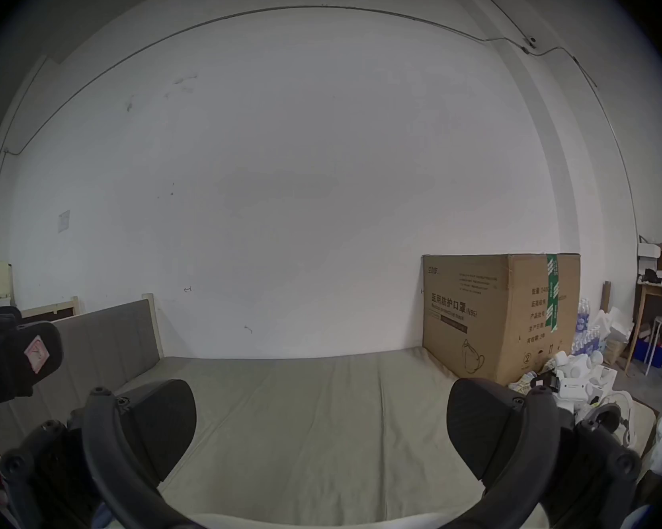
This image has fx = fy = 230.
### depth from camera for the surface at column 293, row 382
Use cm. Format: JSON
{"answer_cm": 83}

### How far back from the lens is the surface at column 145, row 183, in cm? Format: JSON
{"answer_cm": 100}

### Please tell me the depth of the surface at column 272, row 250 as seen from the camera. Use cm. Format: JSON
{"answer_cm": 107}

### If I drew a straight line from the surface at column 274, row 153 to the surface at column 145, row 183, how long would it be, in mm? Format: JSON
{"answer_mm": 823}

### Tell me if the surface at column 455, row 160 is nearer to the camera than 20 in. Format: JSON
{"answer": false}

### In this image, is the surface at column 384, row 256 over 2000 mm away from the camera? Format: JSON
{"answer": false}

